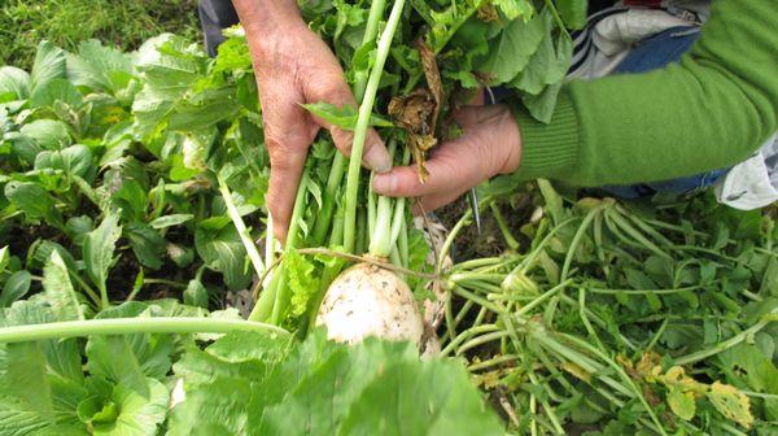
(1) Please estimate how far the knit cuff at column 547, row 142 lies from the white radish at column 371, row 308. [m] A rough figure will do. Leave out the unit.
Solution: 0.23
(2) What distance is the knit cuff from the camera at? [m] A rough figure will do. Leave out the unit.
Solution: 0.86
(3) Work out how long the knit cuff is. [m] A rough figure will do. Leave out the unit.
Solution: 0.09
(4) How far from the camera would you say the white radish is? [m] A rough figure will do. Leave out the unit.
Solution: 0.81
